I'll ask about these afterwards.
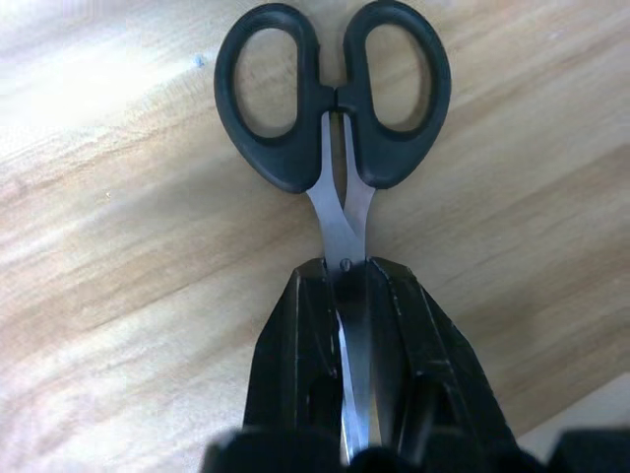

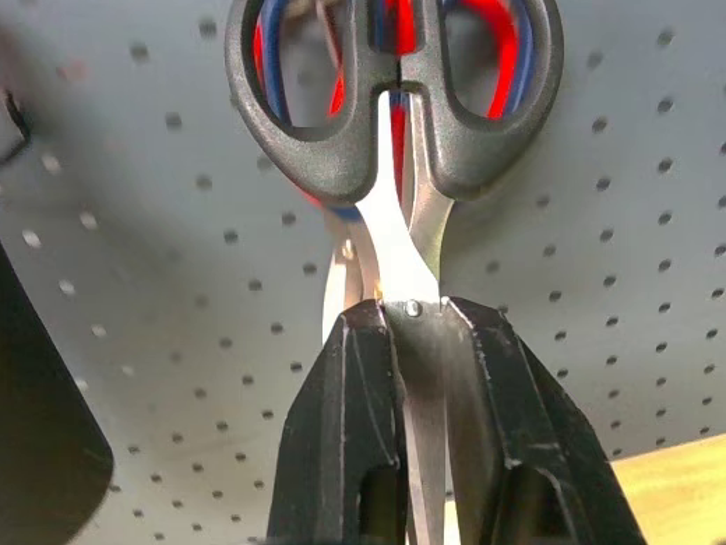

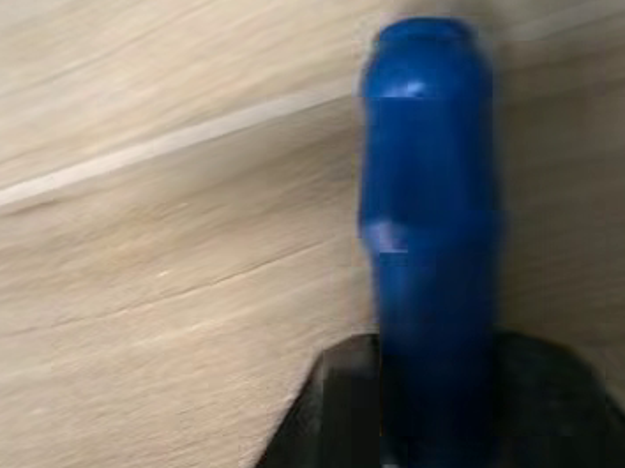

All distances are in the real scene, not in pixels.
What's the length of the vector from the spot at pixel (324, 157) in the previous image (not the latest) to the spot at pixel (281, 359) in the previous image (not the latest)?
16.8 centimetres
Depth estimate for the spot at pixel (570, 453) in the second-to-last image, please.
6.7 centimetres
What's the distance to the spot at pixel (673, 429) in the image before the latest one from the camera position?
29.3 centimetres
